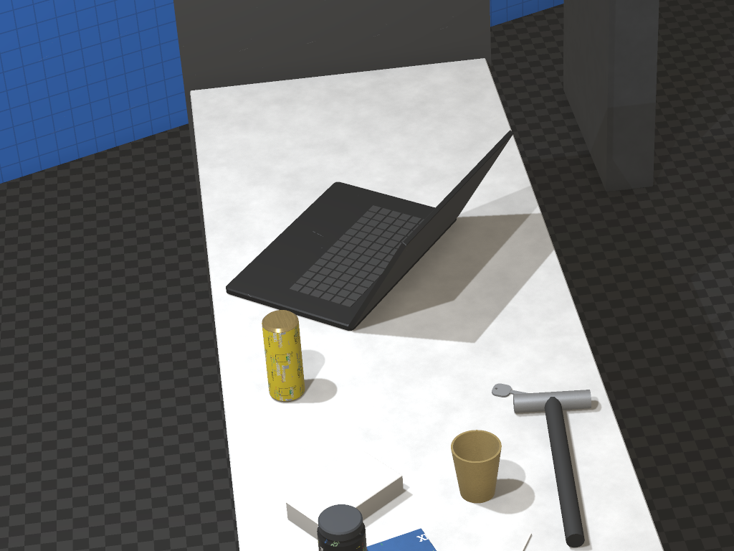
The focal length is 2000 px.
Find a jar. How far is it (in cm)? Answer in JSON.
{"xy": [341, 529], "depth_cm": 247.6}
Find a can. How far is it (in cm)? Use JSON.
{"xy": [283, 355], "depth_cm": 286.9}
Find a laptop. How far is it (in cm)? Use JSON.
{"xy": [351, 250], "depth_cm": 321.1}
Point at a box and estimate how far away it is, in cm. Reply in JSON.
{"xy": [348, 487], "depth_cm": 271.3}
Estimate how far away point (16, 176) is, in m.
5.211
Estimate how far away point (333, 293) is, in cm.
311.6
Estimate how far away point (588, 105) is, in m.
5.094
